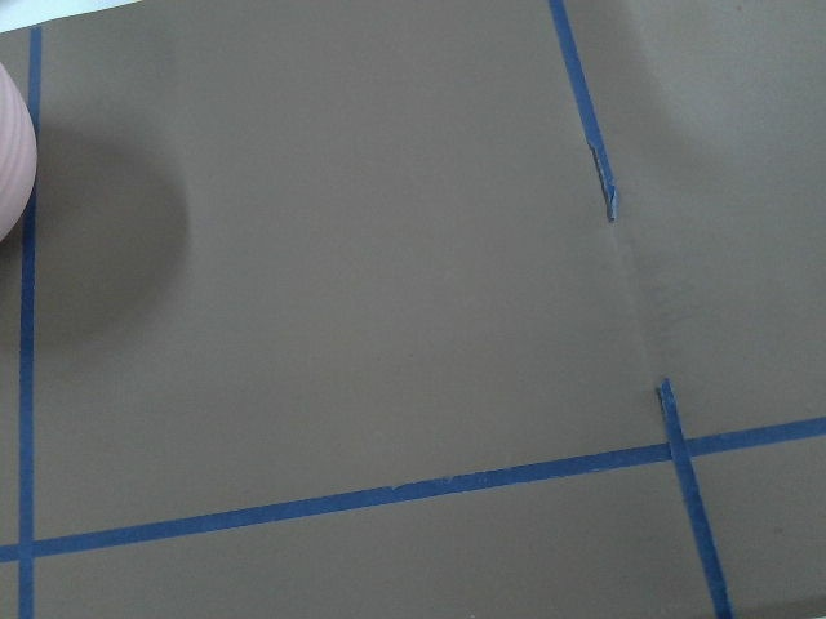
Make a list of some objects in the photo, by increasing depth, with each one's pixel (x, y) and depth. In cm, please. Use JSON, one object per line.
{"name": "blue tape", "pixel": [777, 433], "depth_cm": 34.4}
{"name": "blue tape", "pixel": [680, 454], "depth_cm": 34.7}
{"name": "blue tape", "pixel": [584, 464], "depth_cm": 35.1}
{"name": "blue tape", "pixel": [8, 553], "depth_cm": 37.3}
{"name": "pink ball", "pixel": [17, 134], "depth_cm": 37.4}
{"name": "blue tape", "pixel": [29, 235], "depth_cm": 42.9}

